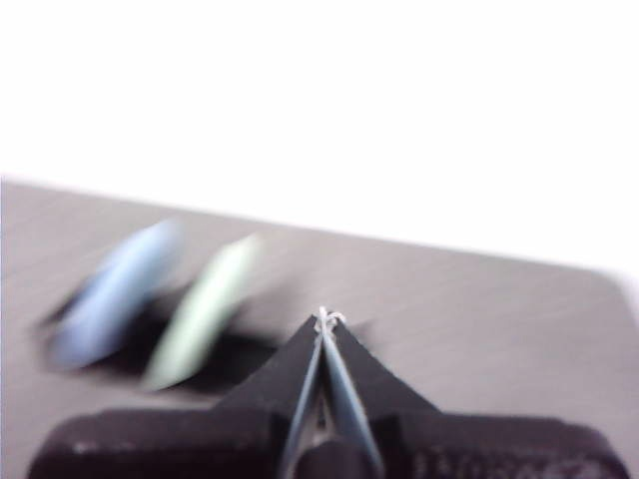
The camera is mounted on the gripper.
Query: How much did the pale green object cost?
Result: The photo can't show what it cost, so I can't tell.
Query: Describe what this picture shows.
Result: A gripper points toward a grey-brown surface where a blurry light blue object and a blurry pale green object stand at a dark holder, with a bright white background behind.
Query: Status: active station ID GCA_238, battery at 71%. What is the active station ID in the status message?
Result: The active station ID is GCA_238.
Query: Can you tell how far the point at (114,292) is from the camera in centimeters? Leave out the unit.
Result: 50.2
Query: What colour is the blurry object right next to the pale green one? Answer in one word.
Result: Blue
